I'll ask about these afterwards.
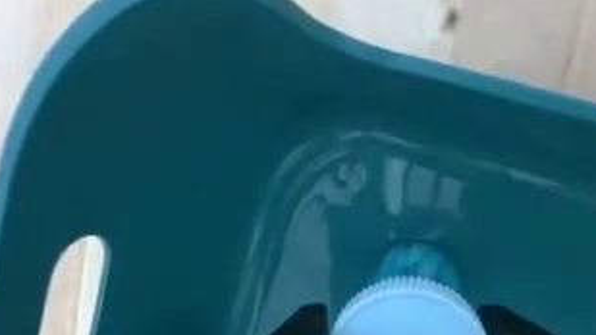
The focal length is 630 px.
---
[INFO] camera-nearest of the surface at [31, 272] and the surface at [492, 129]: The surface at [31, 272]
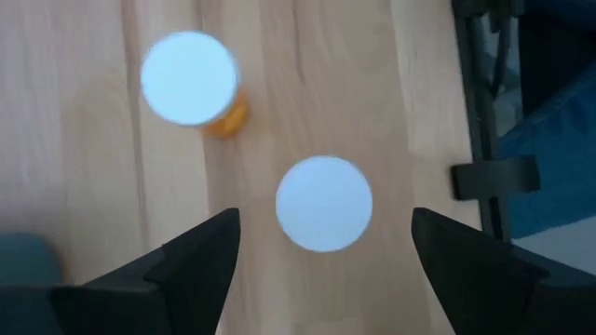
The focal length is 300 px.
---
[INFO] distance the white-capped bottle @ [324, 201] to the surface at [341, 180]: 0.013 m
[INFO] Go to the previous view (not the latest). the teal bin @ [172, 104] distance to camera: 0.110 m
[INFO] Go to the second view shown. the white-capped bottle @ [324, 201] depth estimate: 0.139 m
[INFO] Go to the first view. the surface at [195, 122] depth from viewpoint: 0.120 m
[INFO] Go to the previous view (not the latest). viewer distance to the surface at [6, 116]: 0.192 m
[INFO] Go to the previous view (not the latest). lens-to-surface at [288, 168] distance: 0.161 m
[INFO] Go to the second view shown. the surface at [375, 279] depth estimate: 0.204 m
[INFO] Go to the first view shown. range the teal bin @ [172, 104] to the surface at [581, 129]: 0.071 m
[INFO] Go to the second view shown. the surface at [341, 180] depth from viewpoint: 0.140 m
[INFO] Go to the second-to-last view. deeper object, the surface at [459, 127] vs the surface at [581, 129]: The surface at [459, 127]
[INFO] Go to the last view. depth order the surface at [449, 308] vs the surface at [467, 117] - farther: The surface at [467, 117]
